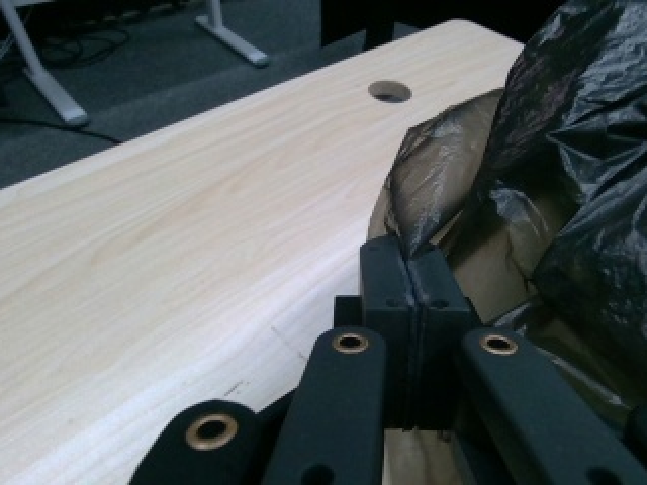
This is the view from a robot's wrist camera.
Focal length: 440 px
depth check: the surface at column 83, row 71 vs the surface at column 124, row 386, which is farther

The surface at column 83, row 71.

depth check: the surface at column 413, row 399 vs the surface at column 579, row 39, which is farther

The surface at column 579, row 39.

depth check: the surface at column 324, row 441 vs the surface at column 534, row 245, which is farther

The surface at column 534, row 245.

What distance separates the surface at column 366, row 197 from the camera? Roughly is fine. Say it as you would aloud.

Thirty-seven centimetres.

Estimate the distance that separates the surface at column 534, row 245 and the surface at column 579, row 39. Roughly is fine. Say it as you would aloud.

Nine centimetres.

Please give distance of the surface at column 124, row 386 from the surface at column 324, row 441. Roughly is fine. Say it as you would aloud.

Twenty-five centimetres.

